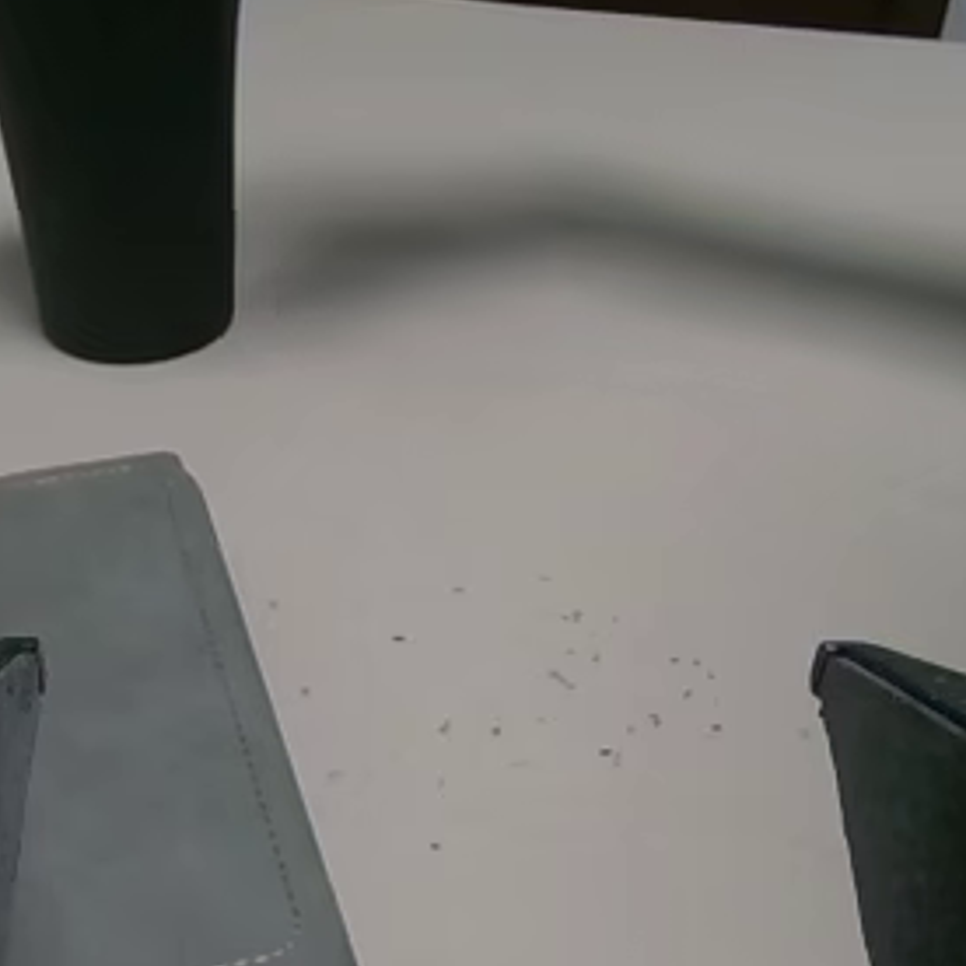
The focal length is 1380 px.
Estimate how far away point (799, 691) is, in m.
0.296
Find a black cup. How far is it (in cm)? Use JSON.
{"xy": [103, 8], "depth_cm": 33.8}
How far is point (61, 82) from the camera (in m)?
0.353
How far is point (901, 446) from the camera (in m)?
0.371
